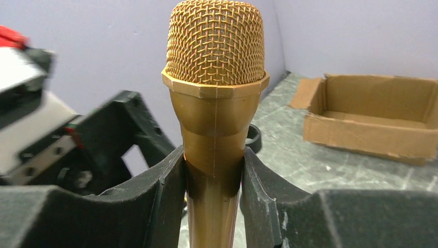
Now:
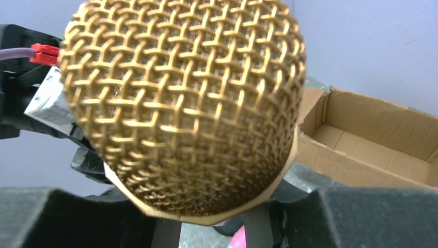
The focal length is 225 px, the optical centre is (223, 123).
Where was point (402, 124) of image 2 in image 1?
[393, 92]
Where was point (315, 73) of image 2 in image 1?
[308, 73]
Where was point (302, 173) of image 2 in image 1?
[318, 155]
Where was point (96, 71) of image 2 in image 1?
out of view
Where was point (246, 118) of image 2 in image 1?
out of view
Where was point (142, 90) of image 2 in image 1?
out of view
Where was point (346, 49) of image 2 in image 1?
[330, 44]
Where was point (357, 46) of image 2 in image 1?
[339, 39]
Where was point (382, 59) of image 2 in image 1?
[363, 45]
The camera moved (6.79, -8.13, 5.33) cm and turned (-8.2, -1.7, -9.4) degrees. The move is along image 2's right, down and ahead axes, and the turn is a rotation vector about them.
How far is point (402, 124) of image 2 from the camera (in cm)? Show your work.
Same point in image 1: (393, 92)
Lens distortion: small
Without the rotation = (393, 92) rotated by (8.2, 1.7, 9.4) degrees = (413, 88)
Parallax in y = 88 - 124 = -36 px
Pixels from centre = 88 - 123 = -35 px
Depth = (focal length · move down - pixels from centre · move ahead) / parallax = (225 · (-8.13) - (-35) · 5.33) / (-36) = (-1829.25 - (-186.55)) / (-36) = -1642.7 / (-36) = 45.6 cm
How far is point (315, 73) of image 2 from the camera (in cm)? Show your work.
Same point in image 1: (308, 73)
Lens distortion: small
Without the rotation = (308, 73) rotated by (8.2, 1.7, 9.4) degrees = (329, 53)
Parallax in y = 53 - 73 = -20 px
Pixels from centre = 53 - 123 = -70 px
Depth = (focal length · move down - pixels from centre · move ahead) / parallax = (225 · (-8.13) - (-70) · 5.33) / (-20) = (-1829.25 - (-373.1)) / (-20) = -1456.15 / (-20) = 72.8 cm
